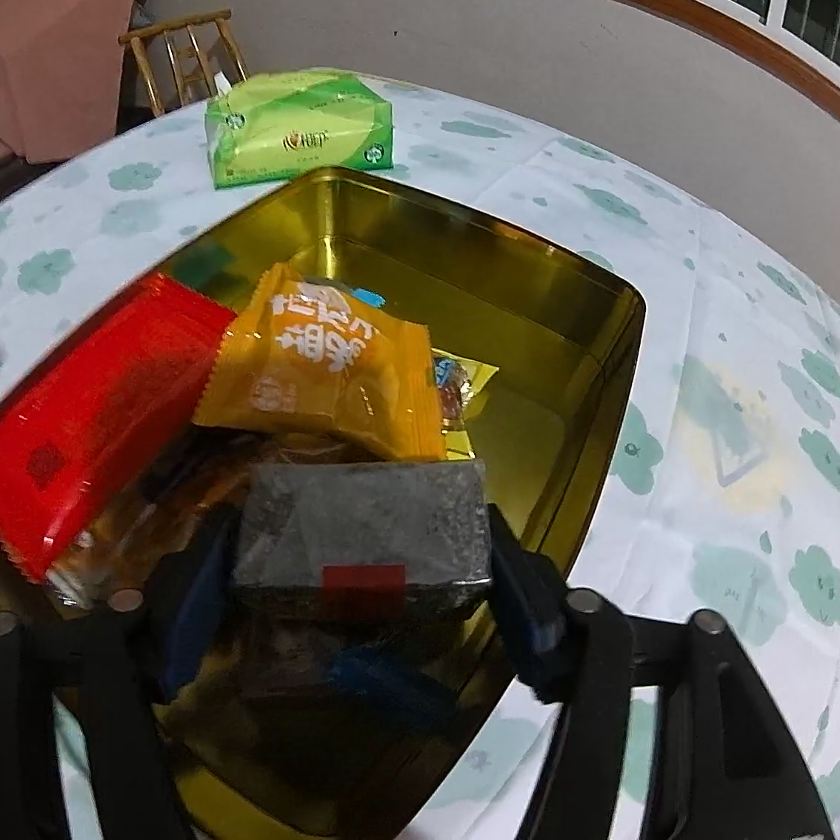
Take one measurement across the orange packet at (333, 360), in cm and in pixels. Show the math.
Real size: about 7.3 cm
Opposite edges: (223, 340), (434, 379)
Apparent size = sqrt((434 - 223)^2 + (379 - 340)^2) = 215 px
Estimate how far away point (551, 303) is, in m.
0.200
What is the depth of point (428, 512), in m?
0.099
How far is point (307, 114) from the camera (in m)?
0.277
